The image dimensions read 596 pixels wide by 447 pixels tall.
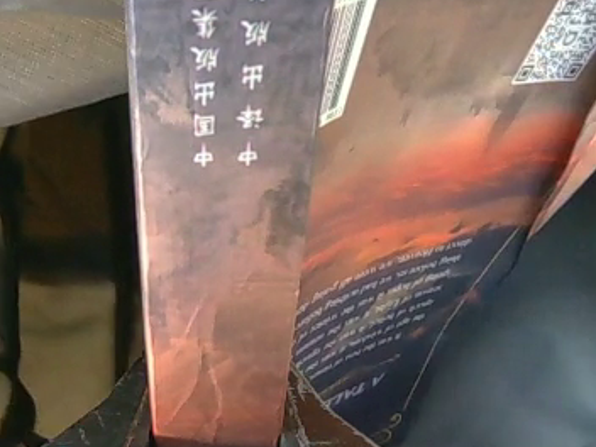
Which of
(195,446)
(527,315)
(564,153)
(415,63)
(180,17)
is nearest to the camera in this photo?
(180,17)

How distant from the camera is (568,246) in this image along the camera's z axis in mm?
221

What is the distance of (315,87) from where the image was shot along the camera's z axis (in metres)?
0.068

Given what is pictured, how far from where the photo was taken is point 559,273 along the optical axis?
0.221 metres

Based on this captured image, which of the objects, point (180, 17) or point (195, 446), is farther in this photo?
point (195, 446)

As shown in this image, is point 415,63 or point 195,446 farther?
point 415,63

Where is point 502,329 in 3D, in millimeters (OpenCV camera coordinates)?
(66, 35, 223)

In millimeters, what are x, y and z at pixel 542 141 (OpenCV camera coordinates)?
(60, -20, 173)

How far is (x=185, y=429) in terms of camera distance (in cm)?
9.3

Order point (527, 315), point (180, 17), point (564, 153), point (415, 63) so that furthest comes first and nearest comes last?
point (527, 315)
point (564, 153)
point (415, 63)
point (180, 17)

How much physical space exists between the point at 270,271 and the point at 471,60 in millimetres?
85

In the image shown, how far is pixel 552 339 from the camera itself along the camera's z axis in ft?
0.728

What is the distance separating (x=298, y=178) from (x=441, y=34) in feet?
0.246

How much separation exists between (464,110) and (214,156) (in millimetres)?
95

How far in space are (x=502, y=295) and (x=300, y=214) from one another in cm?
16.1

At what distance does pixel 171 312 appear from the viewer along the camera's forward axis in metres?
0.080

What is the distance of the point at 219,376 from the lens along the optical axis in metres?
0.086

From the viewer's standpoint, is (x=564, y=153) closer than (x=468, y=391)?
Yes

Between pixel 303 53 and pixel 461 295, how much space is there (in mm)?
150

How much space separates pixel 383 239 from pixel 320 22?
0.343 feet

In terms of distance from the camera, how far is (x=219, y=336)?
0.083m

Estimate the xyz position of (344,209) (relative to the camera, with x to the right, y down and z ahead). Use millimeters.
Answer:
(10, -3, 151)

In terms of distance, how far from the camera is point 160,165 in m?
0.070
